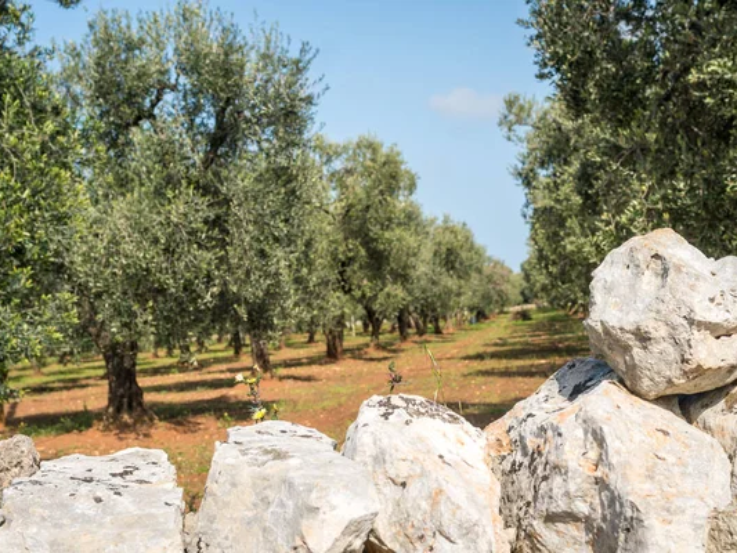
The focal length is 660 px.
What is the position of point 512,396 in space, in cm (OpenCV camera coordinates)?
(514, 427, 2341)

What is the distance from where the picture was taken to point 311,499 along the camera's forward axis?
18.0ft

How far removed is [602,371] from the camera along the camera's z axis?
7.50 meters

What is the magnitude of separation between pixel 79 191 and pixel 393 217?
35191 mm

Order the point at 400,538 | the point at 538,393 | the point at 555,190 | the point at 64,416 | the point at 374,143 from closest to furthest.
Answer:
the point at 400,538, the point at 538,393, the point at 64,416, the point at 555,190, the point at 374,143

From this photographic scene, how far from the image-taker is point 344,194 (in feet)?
159

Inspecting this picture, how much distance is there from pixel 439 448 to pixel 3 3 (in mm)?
13871

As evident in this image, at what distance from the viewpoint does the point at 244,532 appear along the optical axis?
577 centimetres

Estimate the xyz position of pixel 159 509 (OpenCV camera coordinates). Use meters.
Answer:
(-1.86, 2.08, 5.93)

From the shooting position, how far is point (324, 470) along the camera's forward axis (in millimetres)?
5851

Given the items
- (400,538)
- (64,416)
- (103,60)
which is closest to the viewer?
(400,538)

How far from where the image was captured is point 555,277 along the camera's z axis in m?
39.7

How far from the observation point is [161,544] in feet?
18.3

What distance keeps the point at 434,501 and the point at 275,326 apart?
17.8m

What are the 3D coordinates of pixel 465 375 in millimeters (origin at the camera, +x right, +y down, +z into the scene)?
(4873, 4975, 33048)

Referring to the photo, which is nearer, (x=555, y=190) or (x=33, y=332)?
(x=33, y=332)

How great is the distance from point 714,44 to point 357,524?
1267 centimetres

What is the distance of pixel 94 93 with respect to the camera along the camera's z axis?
22717mm

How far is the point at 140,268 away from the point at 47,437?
862cm

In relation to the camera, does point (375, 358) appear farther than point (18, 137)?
Yes

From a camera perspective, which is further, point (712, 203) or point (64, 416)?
point (64, 416)

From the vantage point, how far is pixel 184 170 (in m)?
22.0

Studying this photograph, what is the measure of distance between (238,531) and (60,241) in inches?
426
